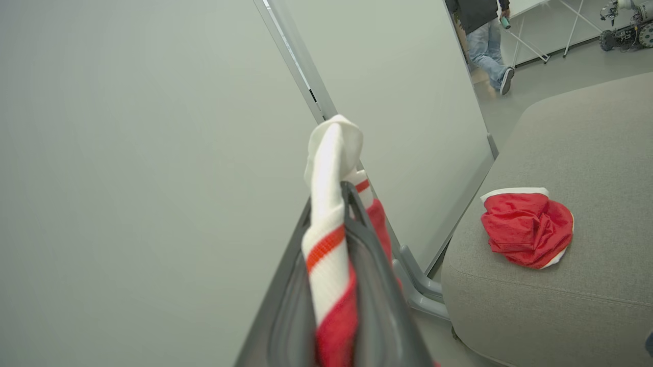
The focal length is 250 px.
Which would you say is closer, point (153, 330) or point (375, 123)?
point (153, 330)

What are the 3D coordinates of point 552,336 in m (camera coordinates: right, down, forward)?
(0.385, 0.277, 0.399)

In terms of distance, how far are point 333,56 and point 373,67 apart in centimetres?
17.3

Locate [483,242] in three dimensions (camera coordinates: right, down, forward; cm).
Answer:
(34.4, 14.9, 53.9)

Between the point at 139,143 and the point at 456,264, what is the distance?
2.257ft

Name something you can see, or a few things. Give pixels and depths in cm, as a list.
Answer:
- red garment (525, 230): 43.3 cm

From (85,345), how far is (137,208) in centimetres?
22.8

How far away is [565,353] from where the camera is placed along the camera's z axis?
1.287 feet

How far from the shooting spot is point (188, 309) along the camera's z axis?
0.460 m

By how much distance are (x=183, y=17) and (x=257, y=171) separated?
350mm

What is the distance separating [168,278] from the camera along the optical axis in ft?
1.464

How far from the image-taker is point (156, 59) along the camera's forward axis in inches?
18.15

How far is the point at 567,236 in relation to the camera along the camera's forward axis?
421mm

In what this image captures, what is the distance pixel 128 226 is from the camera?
41.7cm

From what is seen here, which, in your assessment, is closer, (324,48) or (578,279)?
(578,279)

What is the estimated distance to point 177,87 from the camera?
0.481 meters

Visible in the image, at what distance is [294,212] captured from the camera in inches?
24.29
